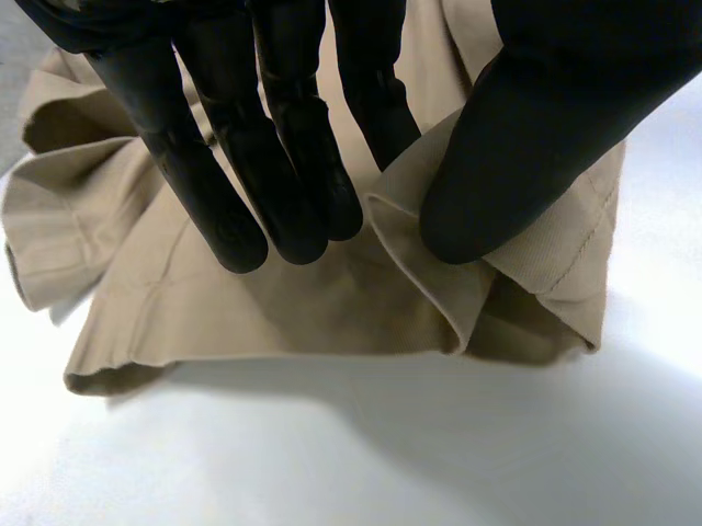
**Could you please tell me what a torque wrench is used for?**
A torque wrench is used to tighten nuts and bolts to a specific torque.

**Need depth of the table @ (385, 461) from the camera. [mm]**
144 mm

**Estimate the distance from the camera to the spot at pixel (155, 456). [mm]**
176 mm

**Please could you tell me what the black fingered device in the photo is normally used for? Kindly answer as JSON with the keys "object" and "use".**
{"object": "black robotic hand", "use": "grasping and handling objects"}

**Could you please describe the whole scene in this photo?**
A black robotic hand reaches down from the top of the view over a piece of tan fabric with stitched seams. The fabric lies rumpled and partly folded on a smooth, pale surface. Shadows fall across the surface in front of it.

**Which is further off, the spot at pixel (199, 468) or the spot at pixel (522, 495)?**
The spot at pixel (199, 468)

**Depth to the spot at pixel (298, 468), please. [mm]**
153 mm

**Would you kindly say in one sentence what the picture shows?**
The picture shows a black, multi-fingered gripper hand over a crumpled piece of tan cloth on a white surface.

